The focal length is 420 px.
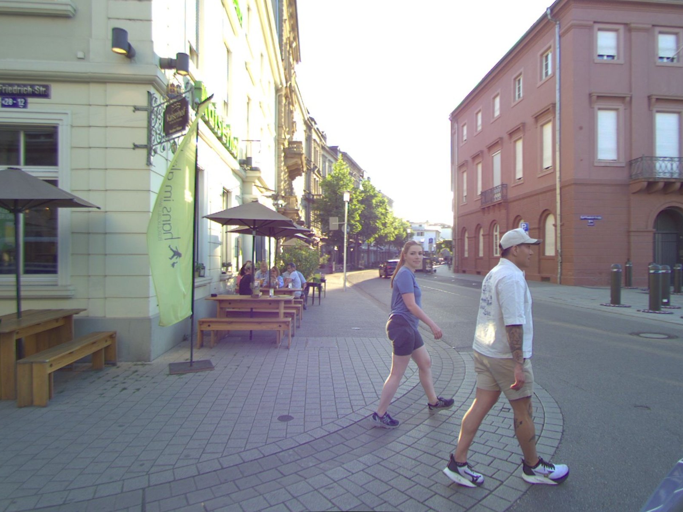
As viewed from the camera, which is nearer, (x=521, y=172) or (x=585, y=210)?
(x=585, y=210)

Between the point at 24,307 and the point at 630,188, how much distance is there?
24.4 m

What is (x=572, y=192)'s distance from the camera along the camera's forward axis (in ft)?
69.1

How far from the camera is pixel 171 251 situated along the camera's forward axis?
533cm

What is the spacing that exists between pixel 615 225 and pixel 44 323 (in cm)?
2347

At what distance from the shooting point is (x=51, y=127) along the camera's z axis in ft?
20.5

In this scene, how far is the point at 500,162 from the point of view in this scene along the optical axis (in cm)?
2974

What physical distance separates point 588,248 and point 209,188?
19.0 m

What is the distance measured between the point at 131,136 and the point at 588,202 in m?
21.3

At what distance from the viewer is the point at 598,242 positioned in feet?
68.2

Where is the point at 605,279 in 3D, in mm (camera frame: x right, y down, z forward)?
(13130, 1102, 20786)

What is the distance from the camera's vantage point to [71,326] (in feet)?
18.7

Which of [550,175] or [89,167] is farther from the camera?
[550,175]

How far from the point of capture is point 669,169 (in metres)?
21.4

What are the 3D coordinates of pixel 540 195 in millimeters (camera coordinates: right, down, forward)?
(11490, -3364, 24187)

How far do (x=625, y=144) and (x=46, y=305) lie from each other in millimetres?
24532

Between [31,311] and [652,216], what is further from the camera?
[652,216]

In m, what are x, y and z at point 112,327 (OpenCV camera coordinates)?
(-3.25, 0.98, 6.13)

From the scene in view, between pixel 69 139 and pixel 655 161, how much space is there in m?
25.0

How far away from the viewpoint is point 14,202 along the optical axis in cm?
555

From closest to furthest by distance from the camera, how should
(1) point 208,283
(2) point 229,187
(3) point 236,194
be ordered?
(1) point 208,283 → (2) point 229,187 → (3) point 236,194

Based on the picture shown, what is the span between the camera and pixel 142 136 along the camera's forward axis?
6.20 meters

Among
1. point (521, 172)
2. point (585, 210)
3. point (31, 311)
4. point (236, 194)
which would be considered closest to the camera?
point (31, 311)
